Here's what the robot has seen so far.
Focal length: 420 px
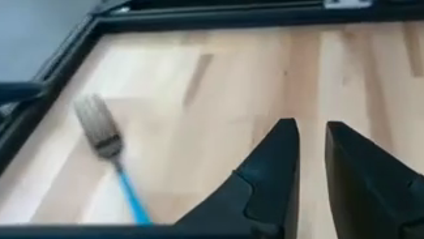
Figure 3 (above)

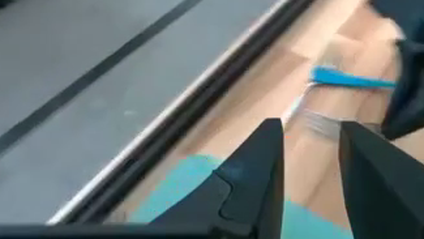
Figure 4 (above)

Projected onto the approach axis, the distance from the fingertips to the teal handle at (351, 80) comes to 31.8 centimetres.
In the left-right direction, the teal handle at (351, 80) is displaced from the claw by 7.1 centimetres to the right.
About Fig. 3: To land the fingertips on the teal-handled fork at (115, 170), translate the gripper 14.4 centimetres to the left, 14.9 centimetres down and 20.5 centimetres forward.
